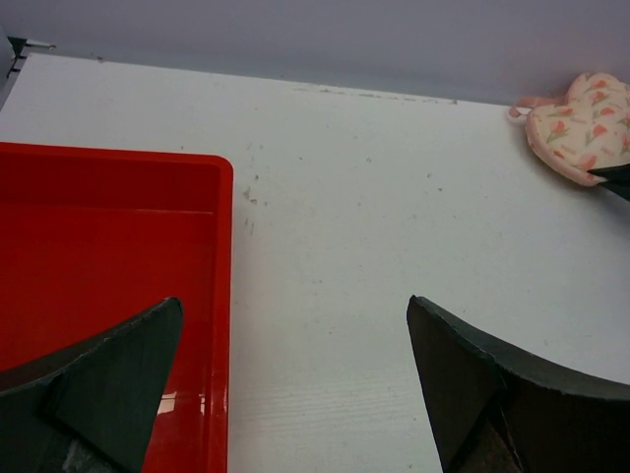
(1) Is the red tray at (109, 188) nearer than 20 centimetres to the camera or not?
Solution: Nope.
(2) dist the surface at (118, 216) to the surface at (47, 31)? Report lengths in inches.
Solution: About 14.2 inches.
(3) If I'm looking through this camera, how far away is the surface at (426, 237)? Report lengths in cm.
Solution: About 48.7 centimetres.
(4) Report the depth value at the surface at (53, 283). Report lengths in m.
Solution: About 0.362 metres.
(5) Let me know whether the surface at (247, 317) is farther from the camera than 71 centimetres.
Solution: Nope.
